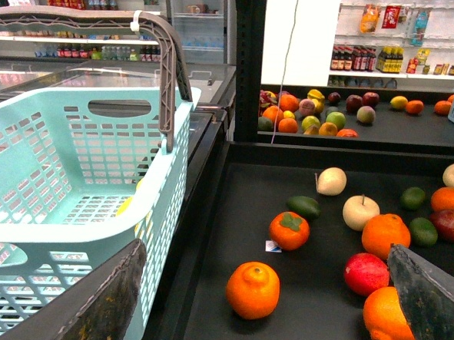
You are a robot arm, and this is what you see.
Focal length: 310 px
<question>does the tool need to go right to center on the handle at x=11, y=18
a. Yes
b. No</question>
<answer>b</answer>
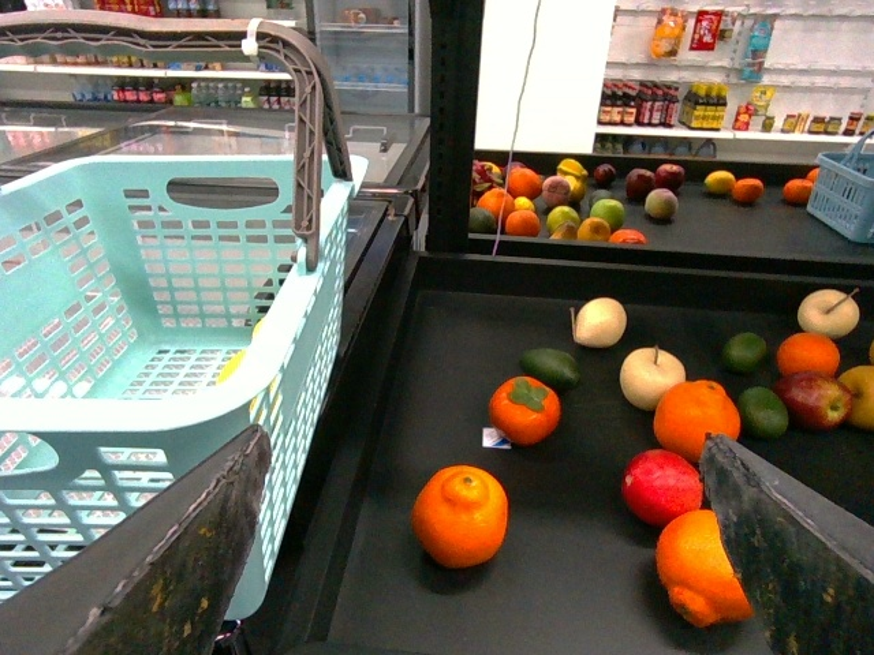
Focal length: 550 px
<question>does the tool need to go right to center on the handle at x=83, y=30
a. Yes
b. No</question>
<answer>b</answer>
